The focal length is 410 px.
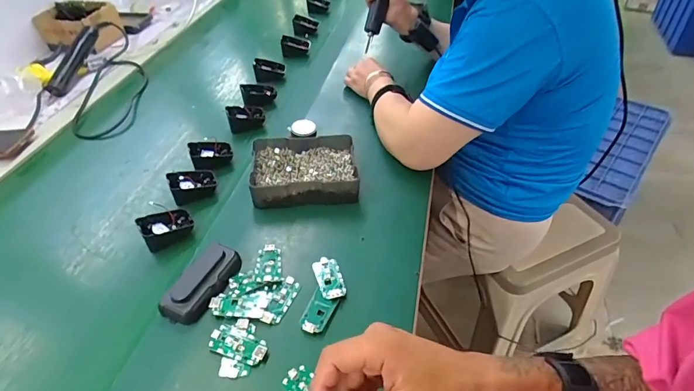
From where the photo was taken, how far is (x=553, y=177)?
680 millimetres

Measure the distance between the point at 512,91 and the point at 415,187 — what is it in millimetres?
193

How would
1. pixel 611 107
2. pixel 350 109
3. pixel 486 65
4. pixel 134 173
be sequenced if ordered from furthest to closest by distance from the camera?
1. pixel 350 109
2. pixel 134 173
3. pixel 611 107
4. pixel 486 65

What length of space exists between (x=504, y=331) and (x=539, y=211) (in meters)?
0.306

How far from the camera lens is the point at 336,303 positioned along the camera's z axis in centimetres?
49.4

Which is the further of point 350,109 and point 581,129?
point 350,109

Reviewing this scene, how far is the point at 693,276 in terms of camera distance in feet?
4.614

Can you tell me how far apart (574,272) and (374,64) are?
0.606 meters

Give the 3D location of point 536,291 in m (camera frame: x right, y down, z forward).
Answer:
(0.382, 0.193, 0.828)

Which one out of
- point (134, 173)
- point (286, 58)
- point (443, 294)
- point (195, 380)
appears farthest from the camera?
point (443, 294)

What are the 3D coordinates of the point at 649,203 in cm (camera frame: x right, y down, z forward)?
(113.6, 3.0, 154.6)

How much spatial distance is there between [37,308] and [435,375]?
2.261 feet

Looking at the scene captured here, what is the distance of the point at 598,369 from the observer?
0.350m

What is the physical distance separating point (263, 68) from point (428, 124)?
45.3 cm

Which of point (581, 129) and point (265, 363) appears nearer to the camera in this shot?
point (265, 363)

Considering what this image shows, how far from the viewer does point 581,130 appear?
627 mm

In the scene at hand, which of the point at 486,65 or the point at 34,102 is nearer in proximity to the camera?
the point at 486,65

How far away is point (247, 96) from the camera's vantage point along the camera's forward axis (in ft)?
2.654

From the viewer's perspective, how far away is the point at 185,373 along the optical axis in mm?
432

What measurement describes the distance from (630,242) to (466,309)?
2.230 feet

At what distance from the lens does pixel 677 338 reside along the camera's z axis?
0.333m

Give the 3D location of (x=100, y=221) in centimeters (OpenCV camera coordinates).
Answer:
(-36.6, 3.9, 61.2)

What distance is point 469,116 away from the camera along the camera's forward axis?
59.0 centimetres
